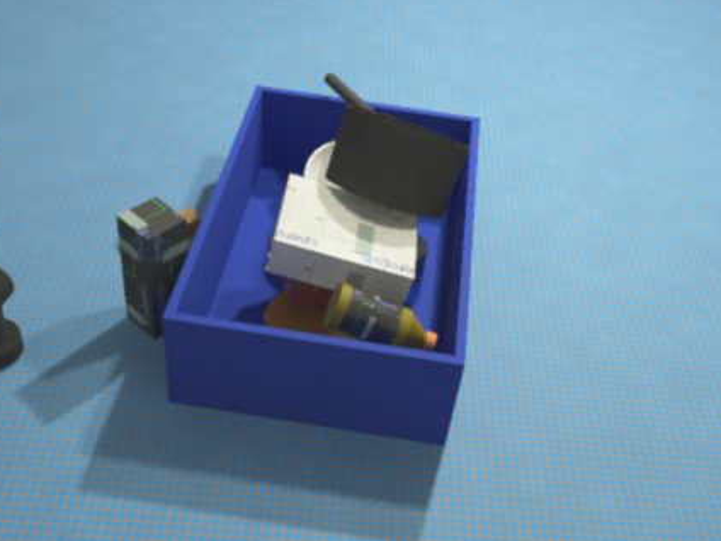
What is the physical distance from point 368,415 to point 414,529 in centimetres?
17.1

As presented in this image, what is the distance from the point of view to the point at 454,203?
1766 mm

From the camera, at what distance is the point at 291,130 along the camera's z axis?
5.678ft

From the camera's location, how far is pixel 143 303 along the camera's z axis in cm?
141.1

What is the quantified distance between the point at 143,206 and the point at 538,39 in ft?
4.140

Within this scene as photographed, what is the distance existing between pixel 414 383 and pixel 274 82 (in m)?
0.975

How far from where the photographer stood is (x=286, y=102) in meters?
1.695

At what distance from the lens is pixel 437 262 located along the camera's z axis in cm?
163.5

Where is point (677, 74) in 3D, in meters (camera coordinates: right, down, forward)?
(0.735, -0.455, 2.219)

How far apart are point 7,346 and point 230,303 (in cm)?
34.1

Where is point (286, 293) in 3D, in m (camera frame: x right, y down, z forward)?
(-0.113, 0.035, 1.453)

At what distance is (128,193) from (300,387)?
60.3 centimetres

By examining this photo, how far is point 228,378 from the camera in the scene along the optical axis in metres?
1.307

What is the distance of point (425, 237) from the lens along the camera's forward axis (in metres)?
1.684

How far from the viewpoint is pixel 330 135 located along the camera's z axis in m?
1.727

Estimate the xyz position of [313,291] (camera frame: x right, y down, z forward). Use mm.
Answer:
(-70, 32, 1419)

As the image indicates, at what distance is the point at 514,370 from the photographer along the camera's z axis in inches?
57.76
